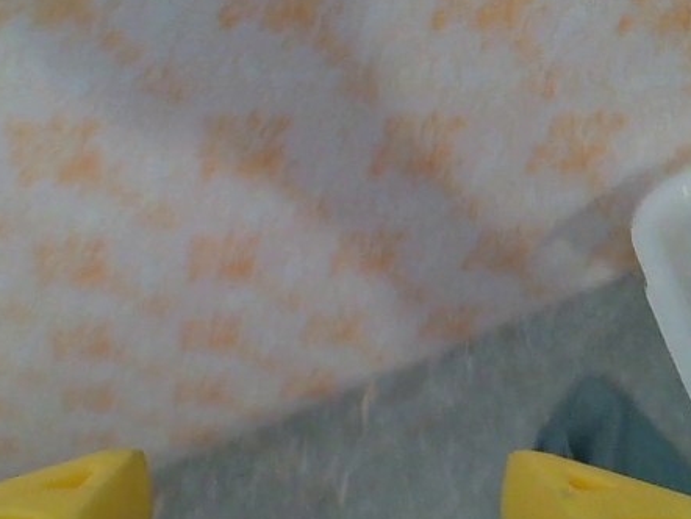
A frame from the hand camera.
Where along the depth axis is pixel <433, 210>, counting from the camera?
That's 382mm.
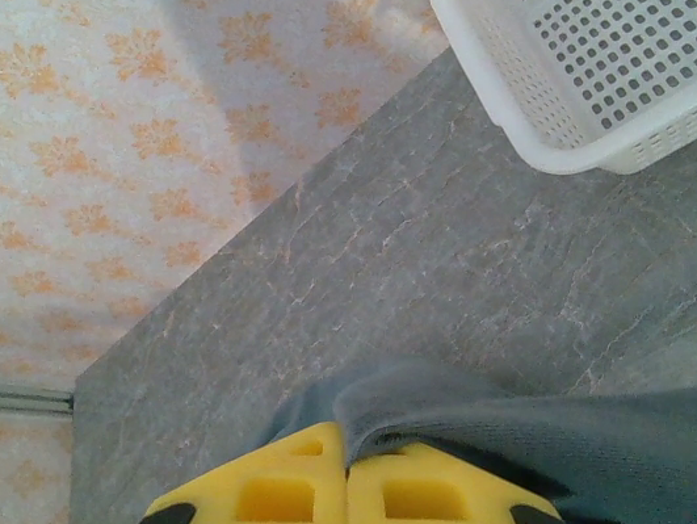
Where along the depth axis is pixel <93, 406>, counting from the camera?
That's 783mm.
